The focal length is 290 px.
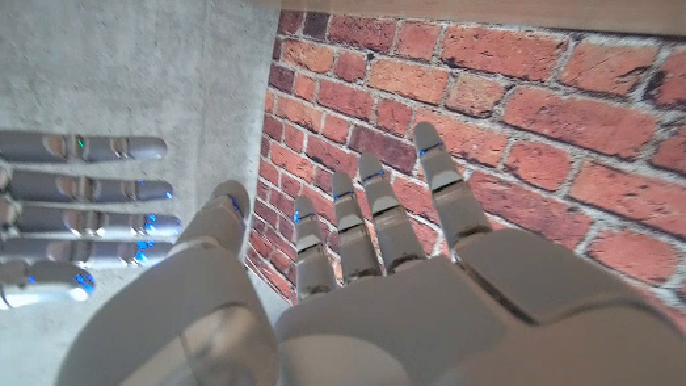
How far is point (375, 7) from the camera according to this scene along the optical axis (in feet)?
1.903

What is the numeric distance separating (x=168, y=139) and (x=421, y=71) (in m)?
0.694

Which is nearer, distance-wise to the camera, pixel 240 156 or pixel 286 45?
pixel 286 45

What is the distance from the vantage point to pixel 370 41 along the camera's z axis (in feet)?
2.183

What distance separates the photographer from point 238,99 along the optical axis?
3.014ft

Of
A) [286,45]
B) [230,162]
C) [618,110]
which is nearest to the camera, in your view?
[618,110]

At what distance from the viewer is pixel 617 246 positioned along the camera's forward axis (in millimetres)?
444

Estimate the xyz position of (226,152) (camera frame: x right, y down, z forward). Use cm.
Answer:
(-39.0, -12.0, 95.5)

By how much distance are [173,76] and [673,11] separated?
0.917 m

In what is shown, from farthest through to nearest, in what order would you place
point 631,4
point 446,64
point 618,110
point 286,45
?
point 286,45 → point 446,64 → point 618,110 → point 631,4

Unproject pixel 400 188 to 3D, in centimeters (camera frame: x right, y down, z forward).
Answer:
(12.5, -0.7, 65.6)

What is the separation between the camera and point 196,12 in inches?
30.11

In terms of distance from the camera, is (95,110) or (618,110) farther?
(95,110)

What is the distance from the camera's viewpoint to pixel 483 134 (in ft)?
1.767

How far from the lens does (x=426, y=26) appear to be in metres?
0.584

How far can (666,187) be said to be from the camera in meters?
0.409

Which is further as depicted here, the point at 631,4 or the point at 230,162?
the point at 230,162

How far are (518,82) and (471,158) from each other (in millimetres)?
128

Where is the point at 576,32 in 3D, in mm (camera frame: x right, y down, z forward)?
(330, -208, 452)

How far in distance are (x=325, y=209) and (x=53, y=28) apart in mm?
700

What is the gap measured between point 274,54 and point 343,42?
26.3cm

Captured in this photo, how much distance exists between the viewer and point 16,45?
22.22 inches

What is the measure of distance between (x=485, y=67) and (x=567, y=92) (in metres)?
0.124
